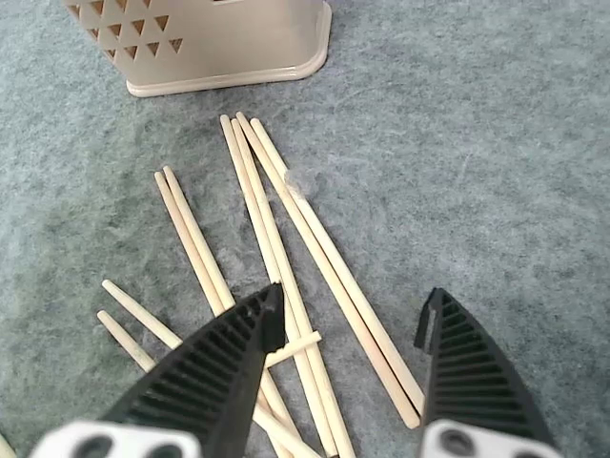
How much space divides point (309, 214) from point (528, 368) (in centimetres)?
11.5

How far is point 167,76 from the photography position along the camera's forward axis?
27.4 centimetres

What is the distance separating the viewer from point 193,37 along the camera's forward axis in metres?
0.24

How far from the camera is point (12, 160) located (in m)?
0.29

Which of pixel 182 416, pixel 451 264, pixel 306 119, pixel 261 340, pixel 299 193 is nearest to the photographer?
pixel 182 416

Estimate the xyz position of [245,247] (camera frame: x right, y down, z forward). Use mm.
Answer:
(-35, 9, 217)

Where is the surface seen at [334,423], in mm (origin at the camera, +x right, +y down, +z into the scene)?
(7, 74, 166)

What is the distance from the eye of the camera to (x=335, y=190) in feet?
0.73

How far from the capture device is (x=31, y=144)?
0.30 meters

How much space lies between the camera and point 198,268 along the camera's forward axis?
215 millimetres

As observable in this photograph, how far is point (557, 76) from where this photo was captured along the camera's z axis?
22.3cm

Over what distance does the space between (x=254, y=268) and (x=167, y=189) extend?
0.253ft

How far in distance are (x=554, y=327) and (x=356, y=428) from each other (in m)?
0.09

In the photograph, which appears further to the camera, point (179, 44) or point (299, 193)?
point (179, 44)

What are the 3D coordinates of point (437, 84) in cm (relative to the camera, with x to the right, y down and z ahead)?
(6.8, -8.1, 24.0)

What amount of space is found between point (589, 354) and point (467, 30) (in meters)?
0.19

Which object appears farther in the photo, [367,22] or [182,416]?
[367,22]

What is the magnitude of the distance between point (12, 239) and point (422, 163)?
0.789 feet

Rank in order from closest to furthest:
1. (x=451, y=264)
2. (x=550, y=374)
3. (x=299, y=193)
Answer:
(x=550, y=374)
(x=451, y=264)
(x=299, y=193)

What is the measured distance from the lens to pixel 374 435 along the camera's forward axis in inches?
6.49

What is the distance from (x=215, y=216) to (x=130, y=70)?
0.402ft

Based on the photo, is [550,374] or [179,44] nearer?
[550,374]

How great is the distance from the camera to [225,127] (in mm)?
257
